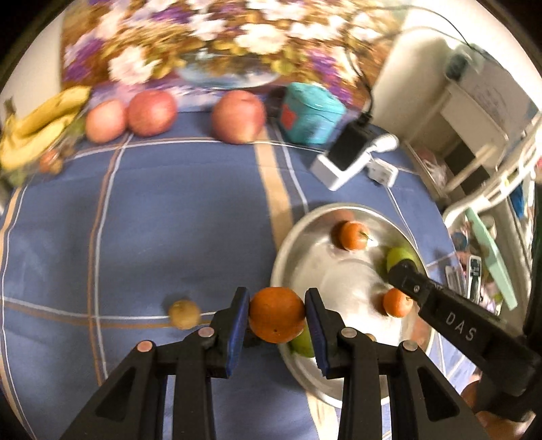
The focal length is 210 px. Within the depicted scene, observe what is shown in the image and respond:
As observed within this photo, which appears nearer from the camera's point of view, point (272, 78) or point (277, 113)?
point (272, 78)

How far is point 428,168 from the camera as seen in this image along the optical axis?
0.444 meters

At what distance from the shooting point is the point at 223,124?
23.5cm

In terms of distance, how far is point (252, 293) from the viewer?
0.190 m

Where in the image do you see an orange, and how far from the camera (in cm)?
(276, 315), 10.6 cm

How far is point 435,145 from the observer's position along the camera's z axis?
55.0cm

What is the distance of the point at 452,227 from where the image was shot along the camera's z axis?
1.283 feet

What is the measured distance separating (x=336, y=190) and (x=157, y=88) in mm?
331

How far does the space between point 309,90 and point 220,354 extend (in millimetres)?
333

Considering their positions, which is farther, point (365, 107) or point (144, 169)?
point (365, 107)

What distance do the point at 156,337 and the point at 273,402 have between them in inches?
4.83

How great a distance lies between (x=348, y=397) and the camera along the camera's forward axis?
0.150ft

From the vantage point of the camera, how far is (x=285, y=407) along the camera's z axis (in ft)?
0.487

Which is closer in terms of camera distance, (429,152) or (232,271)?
(232,271)

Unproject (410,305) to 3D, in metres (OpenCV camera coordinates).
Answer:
(0.163, 0.081, 0.201)

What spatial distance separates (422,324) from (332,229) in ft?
0.612

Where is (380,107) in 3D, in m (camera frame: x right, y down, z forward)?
(0.281, -0.346, 0.420)

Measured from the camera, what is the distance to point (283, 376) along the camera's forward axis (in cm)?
16.3
